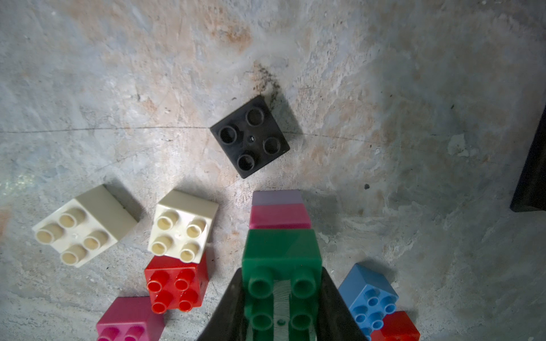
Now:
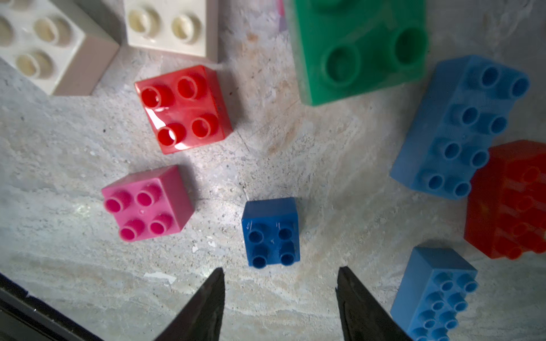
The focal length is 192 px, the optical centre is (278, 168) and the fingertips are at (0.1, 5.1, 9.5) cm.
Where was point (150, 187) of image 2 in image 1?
[136, 329]
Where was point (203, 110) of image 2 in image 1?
[189, 290]
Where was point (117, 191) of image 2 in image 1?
[110, 327]
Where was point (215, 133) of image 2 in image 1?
[194, 304]
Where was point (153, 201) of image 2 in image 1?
[136, 340]
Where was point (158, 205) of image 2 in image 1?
[139, 338]
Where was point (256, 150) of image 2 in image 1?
[222, 294]
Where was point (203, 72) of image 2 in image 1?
[194, 269]
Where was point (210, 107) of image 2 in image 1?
[194, 287]
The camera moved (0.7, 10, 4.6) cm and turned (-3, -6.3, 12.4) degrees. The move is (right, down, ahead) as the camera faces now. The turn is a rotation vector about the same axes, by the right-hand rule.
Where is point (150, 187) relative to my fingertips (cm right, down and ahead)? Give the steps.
In image 1: (136, 329)
Lens distortion: small, but non-square pixels can throw off triangulation
Depth by eye ≈ 9.5 cm
Right of the camera = (x - centre x) * depth / focal length = (150 - 278) * 9.5 / 192 = -6.3 cm
Down from the camera = (y - centre y) * depth / focal length = (187 - 168) * 9.5 / 192 = 0.9 cm
Offset = (right, down, depth) - fingertips = (-6.3, 0.9, 9.5) - (0.1, 5.1, 9.5) = (-6.4, -4.2, 0.0) cm
Between the fingers? no
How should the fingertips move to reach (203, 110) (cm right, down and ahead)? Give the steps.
In image 1: (189, 290)
Lens distortion: small, but non-square pixels can throw off triangulation
Depth by eye ≈ 8.6 cm
Right of the camera ≈ -3.3 cm
Down from the camera ≈ -2.4 cm
Offset = (right, down, depth) - fingertips = (-3.3, -2.4, 8.6) - (0.1, 5.1, 9.5) = (-3.4, -7.5, -0.9) cm
Between the fingers? no
